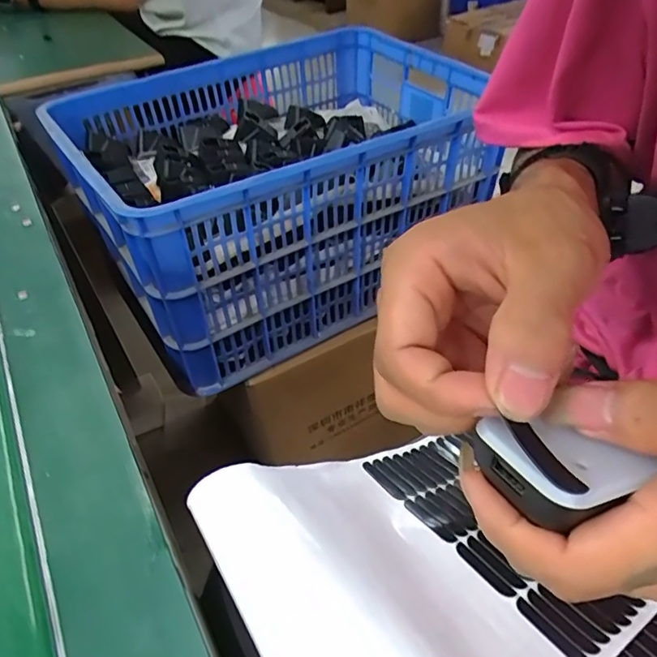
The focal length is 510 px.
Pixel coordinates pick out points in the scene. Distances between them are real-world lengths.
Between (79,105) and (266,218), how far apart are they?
0.413 meters

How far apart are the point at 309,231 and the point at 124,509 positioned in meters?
0.462

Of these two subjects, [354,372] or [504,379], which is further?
[354,372]

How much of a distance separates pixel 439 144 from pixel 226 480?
582mm

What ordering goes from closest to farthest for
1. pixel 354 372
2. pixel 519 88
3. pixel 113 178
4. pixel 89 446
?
pixel 89 446
pixel 519 88
pixel 113 178
pixel 354 372

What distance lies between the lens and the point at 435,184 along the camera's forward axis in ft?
2.447

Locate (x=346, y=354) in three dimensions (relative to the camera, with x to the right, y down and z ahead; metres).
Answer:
(0.029, 0.040, 0.809)

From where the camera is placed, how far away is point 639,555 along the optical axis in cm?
14.0

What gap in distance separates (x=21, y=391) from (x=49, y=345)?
0.038m

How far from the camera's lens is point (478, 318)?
0.705 ft

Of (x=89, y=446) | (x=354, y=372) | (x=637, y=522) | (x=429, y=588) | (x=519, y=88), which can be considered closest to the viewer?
(x=637, y=522)

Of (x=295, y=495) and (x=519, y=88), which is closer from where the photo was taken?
(x=295, y=495)

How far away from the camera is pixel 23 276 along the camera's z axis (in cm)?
39.5

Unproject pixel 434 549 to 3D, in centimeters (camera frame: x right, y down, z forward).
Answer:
(5.7, 12.0, 27.9)

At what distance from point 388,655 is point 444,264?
162mm

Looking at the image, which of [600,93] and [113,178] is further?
[113,178]

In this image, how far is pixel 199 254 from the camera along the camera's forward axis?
0.594m

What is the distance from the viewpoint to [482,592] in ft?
0.848

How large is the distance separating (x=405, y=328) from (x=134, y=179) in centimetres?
68.7

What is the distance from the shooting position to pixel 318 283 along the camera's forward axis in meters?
0.724

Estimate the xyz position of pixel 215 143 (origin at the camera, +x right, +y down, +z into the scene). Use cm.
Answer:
(-17.5, -28.5, 79.2)

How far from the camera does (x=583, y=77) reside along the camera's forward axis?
31.1 centimetres

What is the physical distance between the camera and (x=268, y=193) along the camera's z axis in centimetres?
58.1
